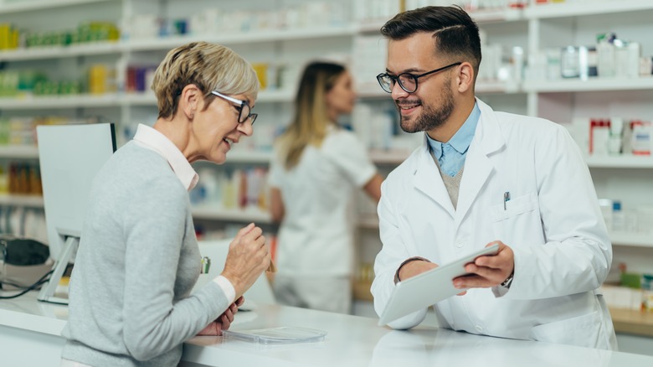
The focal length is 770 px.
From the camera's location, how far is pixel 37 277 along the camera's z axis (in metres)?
2.84

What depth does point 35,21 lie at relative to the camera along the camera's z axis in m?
6.88

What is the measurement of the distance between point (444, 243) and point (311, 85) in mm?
2194

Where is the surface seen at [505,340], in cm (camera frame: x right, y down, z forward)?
(48, 42, 206)

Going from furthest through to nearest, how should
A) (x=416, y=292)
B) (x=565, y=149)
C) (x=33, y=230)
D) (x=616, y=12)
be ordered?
1. (x=33, y=230)
2. (x=616, y=12)
3. (x=565, y=149)
4. (x=416, y=292)

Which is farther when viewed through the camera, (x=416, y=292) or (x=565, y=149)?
(x=565, y=149)

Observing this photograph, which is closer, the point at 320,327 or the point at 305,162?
the point at 320,327

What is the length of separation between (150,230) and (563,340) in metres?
1.15

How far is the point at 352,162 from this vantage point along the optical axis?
4172mm

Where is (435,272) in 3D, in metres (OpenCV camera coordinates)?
(0.24, 0.19, 1.67)

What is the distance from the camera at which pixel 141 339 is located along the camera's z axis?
1.70m

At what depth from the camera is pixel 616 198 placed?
407 cm

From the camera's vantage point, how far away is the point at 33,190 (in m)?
6.33

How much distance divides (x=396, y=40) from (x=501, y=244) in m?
0.72

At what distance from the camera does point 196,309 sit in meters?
1.79

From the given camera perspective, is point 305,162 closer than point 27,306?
No

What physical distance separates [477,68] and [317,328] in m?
0.91

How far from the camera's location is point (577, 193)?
80.1 inches

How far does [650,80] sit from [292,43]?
254cm

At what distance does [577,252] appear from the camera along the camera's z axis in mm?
1972

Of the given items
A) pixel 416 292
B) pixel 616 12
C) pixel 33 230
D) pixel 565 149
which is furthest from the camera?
pixel 33 230

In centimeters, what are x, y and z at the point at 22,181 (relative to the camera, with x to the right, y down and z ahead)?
(-253, -2, 639)

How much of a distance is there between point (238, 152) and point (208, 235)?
0.76 metres
